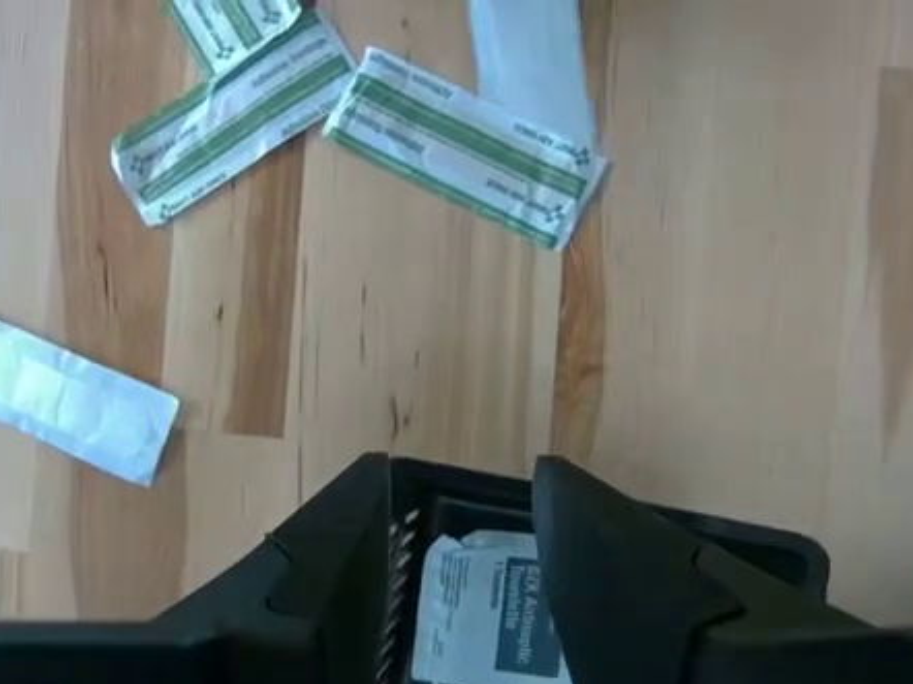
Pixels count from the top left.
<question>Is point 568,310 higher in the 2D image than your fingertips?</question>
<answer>yes</answer>
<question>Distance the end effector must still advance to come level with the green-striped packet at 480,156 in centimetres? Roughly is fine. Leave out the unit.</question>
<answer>14</answer>
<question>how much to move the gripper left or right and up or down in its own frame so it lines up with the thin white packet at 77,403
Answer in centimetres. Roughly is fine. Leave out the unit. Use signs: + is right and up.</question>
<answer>(-13, -3)</answer>
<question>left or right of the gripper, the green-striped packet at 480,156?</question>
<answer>right</answer>
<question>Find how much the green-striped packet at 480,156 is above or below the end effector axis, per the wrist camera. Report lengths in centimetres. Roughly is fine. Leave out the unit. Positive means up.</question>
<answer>+5</answer>
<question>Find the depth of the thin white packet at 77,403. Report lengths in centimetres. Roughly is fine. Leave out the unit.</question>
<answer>23</answer>
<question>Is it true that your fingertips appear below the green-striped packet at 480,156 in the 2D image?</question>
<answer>yes</answer>
